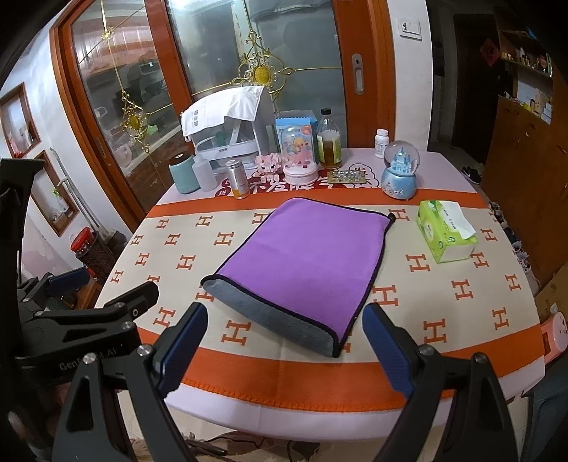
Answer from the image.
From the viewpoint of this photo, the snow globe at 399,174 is 18.6 inches away.
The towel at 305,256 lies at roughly 17.3 inches from the camera.
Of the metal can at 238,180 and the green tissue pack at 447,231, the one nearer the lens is the green tissue pack.
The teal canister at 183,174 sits 26.4 inches from the camera.
